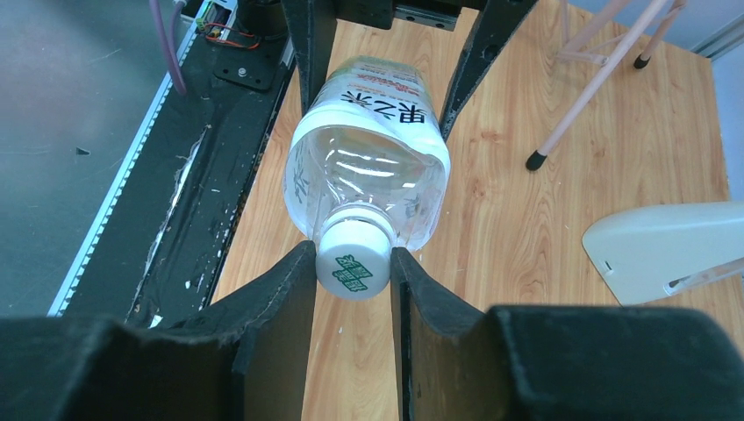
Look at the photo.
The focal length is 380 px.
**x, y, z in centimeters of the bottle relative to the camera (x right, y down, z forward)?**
[0.0, -2.3, 17.8]

